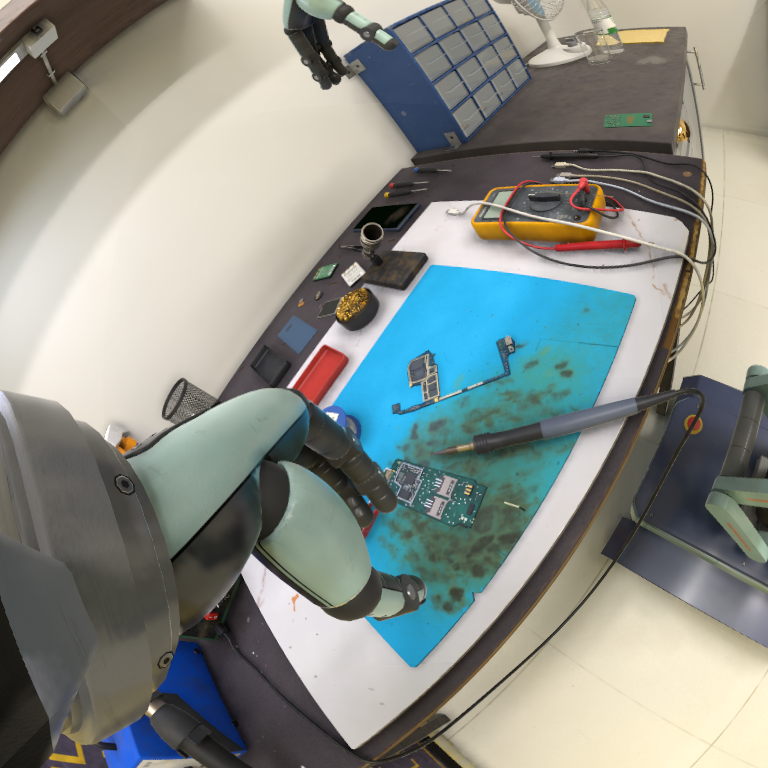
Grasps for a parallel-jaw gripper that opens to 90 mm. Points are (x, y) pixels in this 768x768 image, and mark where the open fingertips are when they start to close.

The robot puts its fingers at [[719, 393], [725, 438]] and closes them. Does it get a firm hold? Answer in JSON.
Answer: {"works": false, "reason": "misses"}

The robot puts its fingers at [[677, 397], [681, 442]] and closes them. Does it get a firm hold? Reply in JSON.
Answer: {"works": false, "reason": "finger_hits_object"}

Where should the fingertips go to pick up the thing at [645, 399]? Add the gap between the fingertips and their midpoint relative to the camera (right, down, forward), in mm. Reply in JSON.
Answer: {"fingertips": [[558, 407], [566, 450]], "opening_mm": 37, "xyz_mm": [135, 34, 246]}

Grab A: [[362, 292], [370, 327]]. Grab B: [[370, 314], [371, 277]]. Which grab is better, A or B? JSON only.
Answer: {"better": "A", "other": "finger_hits_object"}

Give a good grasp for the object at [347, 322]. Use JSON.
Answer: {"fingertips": [[339, 334], [382, 290]]}

